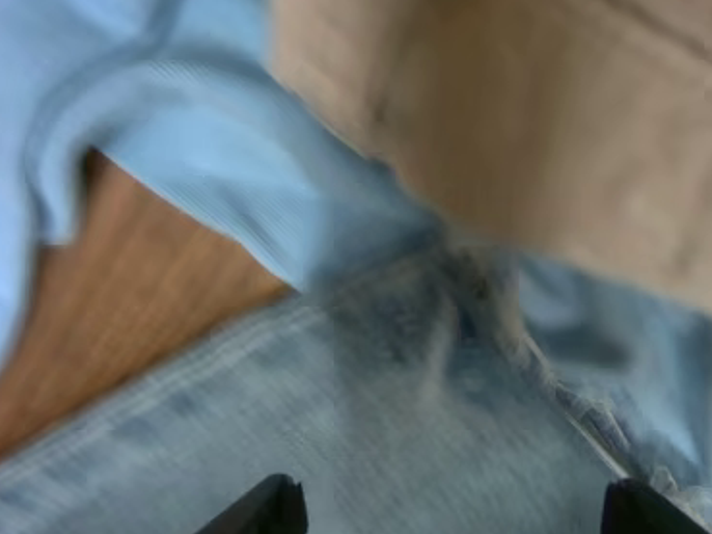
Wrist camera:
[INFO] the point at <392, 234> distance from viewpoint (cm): 12.7
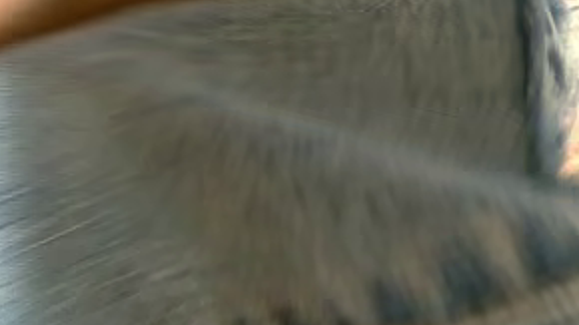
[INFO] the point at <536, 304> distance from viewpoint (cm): 13.0
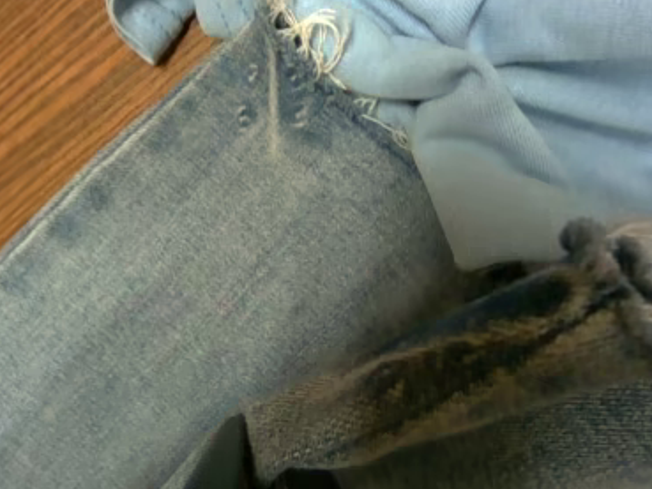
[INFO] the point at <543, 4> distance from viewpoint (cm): 14.7
